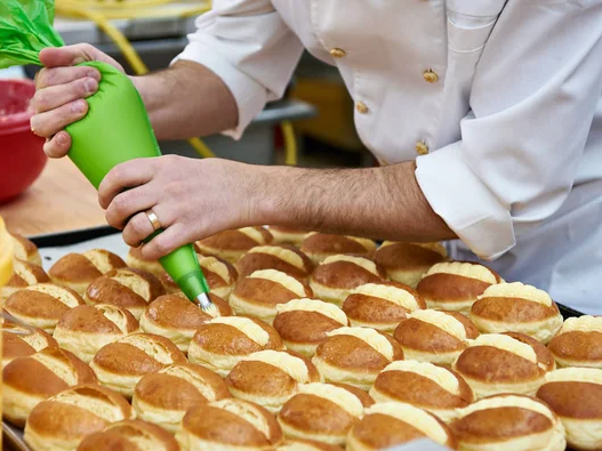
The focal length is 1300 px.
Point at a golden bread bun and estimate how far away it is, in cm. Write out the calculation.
Pixel: (511, 435)
Edge pixels: (451, 424), (566, 445)
Apparent size = √((566 - 451)² + (445 - 424)²) = 117 px
Physical size ≈ 8.5 cm
Depth = focal length · physical size / apparent size = 1300 · 8.5 / 117 = 94.4 cm
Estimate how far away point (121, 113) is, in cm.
115.1
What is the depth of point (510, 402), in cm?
96.8
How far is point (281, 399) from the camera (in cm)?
100.5
